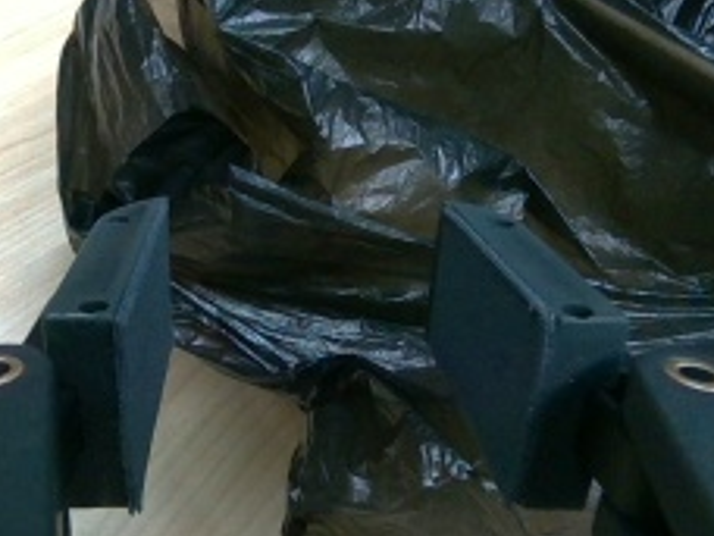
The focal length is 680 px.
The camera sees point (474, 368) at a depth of 9.6 centimeters.
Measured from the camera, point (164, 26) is 15.2 centimeters away.
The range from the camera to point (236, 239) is 13.3 centimeters.
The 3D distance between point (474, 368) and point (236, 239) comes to 5.7 centimeters.
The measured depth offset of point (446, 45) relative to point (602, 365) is 7.0 centimeters.
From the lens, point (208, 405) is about 20.6 centimeters away.
